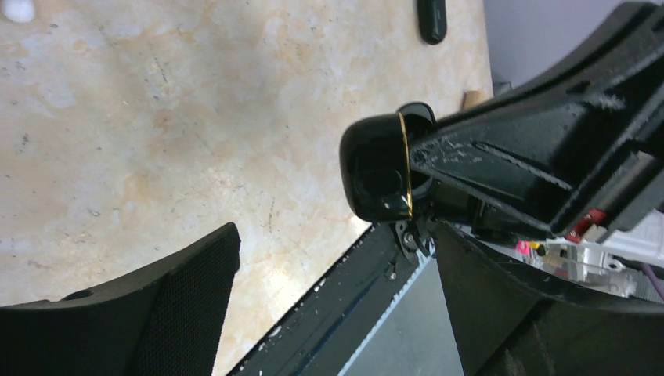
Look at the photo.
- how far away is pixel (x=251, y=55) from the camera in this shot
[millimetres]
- ~269 millimeters.
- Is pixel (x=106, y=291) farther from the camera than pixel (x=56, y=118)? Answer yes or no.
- No.
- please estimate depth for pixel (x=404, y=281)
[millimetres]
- ~460 millimeters.
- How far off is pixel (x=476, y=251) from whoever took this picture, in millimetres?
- ~108 millimeters.
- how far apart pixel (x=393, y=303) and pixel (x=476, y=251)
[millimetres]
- ~372 millimeters.
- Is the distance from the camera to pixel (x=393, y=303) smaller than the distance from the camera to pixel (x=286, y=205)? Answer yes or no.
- No.
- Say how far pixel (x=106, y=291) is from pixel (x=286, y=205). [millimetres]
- ~240 millimeters.
